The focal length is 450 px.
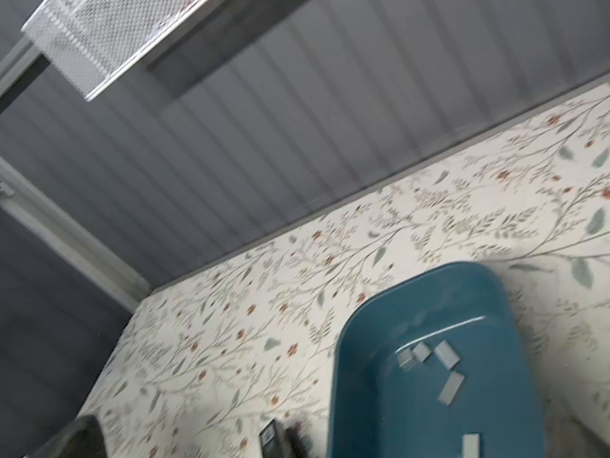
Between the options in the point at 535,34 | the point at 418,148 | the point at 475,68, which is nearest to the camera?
the point at 535,34

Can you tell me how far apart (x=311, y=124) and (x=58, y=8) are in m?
0.354

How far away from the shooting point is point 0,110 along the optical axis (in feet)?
2.641

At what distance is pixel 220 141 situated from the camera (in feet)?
2.464

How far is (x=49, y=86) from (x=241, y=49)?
35.1cm

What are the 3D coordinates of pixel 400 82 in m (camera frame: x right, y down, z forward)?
(0.136, -0.196, 0.613)

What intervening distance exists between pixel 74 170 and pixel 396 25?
650 mm

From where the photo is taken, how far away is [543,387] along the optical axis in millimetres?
350

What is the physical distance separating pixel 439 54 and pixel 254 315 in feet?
1.434

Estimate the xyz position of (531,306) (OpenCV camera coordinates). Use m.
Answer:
(0.204, 0.064, 0.400)

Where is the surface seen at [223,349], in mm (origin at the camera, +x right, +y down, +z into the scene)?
(-118, 162, 684)

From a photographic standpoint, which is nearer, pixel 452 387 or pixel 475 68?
pixel 452 387

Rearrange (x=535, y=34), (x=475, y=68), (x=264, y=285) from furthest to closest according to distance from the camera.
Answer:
1. (x=264, y=285)
2. (x=475, y=68)
3. (x=535, y=34)

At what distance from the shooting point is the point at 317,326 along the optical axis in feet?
1.897

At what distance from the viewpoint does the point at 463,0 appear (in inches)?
20.56

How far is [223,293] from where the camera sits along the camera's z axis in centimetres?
79.8

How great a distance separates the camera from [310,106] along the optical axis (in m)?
0.668

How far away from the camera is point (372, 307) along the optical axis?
1.456ft

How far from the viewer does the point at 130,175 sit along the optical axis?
0.846 m

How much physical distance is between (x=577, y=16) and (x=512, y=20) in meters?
0.074

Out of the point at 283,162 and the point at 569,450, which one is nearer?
the point at 569,450

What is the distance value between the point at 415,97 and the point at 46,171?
70.9 centimetres
